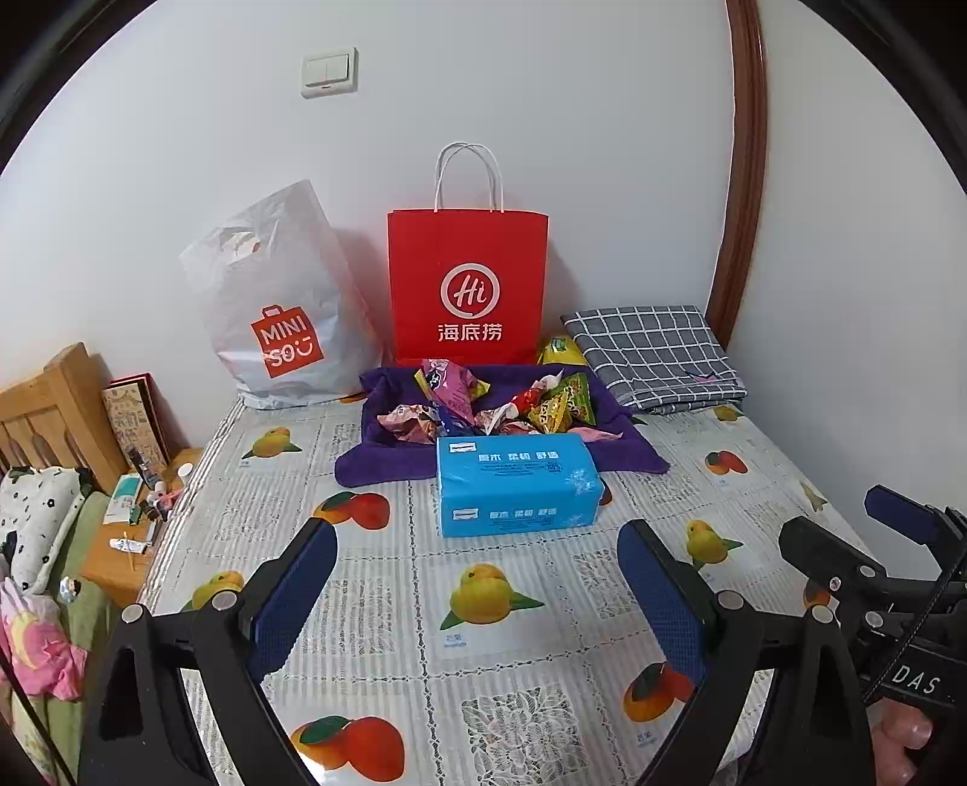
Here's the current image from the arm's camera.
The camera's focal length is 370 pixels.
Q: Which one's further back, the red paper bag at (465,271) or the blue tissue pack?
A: The red paper bag.
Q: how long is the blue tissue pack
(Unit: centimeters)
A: ~15 centimetres.
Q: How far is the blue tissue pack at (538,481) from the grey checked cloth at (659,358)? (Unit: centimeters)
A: ~43 centimetres.
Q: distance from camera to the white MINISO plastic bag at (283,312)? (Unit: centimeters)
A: ~44 centimetres.
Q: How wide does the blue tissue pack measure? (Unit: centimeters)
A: ~10 centimetres.
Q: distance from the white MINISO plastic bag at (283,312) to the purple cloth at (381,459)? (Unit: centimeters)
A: ~25 centimetres.
